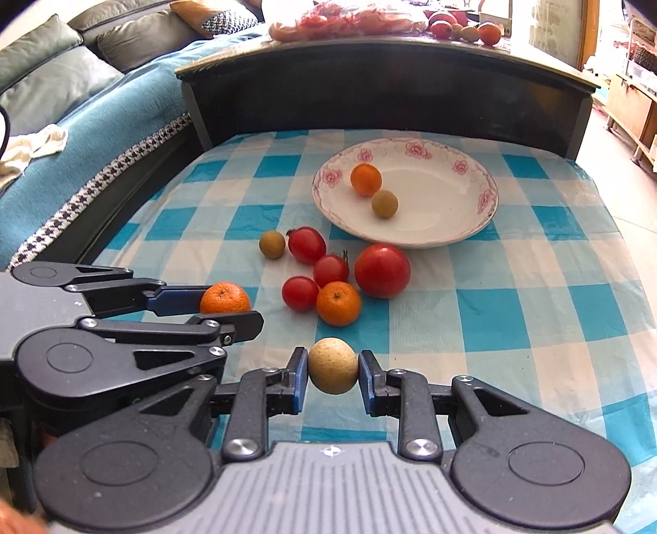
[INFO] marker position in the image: Not in view.
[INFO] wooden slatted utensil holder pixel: Not in the image.
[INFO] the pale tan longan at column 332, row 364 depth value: 12.4 centimetres.
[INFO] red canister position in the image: No red canister in this image.
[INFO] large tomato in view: Yes.
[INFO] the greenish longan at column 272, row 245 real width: 2.5 centimetres.
